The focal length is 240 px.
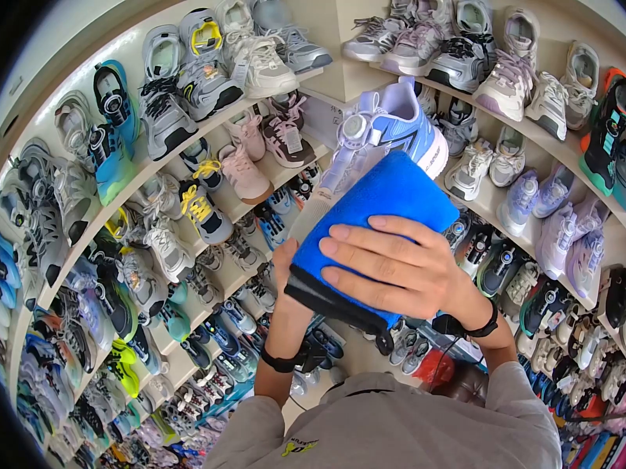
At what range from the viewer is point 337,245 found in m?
0.186

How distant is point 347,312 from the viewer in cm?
18.0

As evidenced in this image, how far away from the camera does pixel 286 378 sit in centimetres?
37.1

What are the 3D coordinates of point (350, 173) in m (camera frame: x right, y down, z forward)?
(0.036, -0.059, 0.228)

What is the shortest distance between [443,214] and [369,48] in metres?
0.481

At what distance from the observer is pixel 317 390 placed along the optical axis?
1.253 metres

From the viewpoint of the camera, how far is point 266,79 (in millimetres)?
381

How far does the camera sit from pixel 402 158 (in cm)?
18.4

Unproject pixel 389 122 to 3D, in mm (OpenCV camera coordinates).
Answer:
(72, -111, 209)

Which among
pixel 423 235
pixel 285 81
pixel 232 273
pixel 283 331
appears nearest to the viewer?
pixel 423 235

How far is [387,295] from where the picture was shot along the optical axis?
0.172 meters

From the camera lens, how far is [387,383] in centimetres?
47.9

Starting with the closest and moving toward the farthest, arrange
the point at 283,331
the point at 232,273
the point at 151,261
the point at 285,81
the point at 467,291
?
the point at 467,291 < the point at 283,331 < the point at 285,81 < the point at 151,261 < the point at 232,273

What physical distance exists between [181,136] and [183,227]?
0.376 metres

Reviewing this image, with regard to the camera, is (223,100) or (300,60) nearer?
(223,100)

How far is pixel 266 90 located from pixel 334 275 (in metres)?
0.376

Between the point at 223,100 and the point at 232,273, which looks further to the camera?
the point at 232,273

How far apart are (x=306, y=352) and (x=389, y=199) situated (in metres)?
0.303

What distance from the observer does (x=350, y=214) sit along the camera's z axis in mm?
188

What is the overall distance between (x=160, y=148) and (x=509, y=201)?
0.792m

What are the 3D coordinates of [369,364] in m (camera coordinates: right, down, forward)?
(0.351, 0.855, 1.373)

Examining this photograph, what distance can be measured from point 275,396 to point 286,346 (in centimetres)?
13.5
